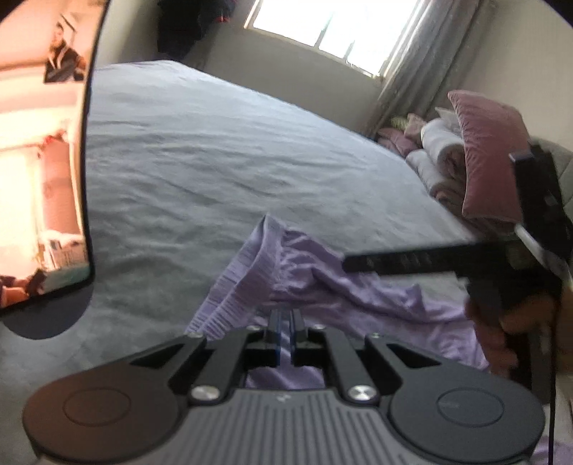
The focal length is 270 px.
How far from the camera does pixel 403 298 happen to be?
0.25 m

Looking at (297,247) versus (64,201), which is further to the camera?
(297,247)

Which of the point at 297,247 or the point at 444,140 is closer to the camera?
the point at 297,247

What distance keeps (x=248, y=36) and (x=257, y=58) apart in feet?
0.81

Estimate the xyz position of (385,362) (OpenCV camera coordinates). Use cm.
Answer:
(3.2, 3.5, 7.4)

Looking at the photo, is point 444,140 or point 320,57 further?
point 320,57

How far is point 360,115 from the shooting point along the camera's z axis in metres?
2.13

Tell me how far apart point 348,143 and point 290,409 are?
3.461ft

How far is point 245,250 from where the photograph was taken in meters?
0.23

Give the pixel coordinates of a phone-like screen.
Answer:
[42, 153]

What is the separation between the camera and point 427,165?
1045 mm

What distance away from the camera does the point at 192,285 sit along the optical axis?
184mm

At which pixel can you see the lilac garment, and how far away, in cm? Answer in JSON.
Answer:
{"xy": [322, 286], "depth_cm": 22.7}

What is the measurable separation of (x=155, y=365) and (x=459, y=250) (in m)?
0.17

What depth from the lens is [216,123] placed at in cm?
50.7

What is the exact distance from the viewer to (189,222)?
0.24m

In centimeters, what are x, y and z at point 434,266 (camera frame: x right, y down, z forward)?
(9.5, 0.9, 15.0)

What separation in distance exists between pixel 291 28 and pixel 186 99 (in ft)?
6.83

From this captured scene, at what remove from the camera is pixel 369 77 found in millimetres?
1950

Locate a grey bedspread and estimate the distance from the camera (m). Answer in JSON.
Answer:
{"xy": [197, 161], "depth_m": 0.337}
